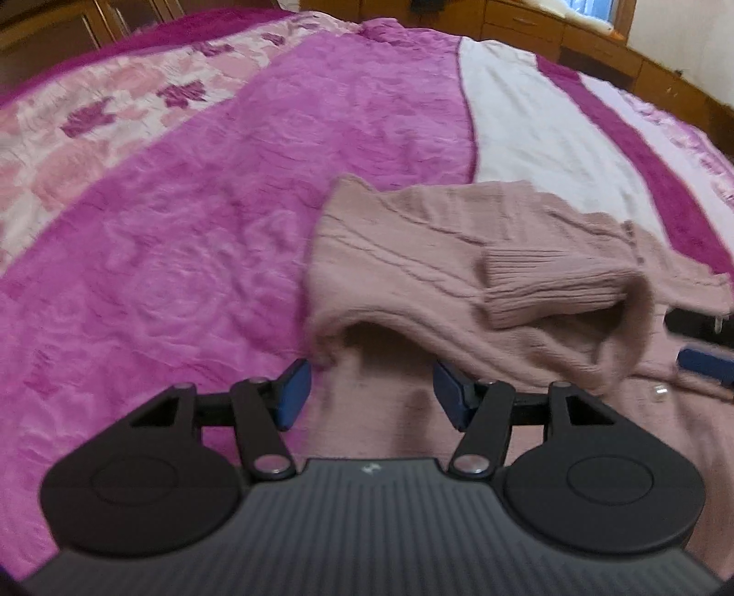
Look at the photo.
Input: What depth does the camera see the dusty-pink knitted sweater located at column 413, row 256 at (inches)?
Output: 9.2 inches
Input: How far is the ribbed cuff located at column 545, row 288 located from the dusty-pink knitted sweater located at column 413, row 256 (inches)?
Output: 3.6 inches
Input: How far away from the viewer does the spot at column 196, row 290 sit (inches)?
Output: 8.3 inches
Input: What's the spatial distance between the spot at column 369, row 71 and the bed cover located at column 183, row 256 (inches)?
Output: 21.0 inches
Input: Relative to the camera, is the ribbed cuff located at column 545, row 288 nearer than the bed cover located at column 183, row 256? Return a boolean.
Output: true
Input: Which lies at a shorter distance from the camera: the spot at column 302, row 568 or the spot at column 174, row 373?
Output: the spot at column 302, row 568
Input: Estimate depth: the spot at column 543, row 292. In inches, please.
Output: 7.5 inches
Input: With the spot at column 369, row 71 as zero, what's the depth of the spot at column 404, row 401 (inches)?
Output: -15.6 inches
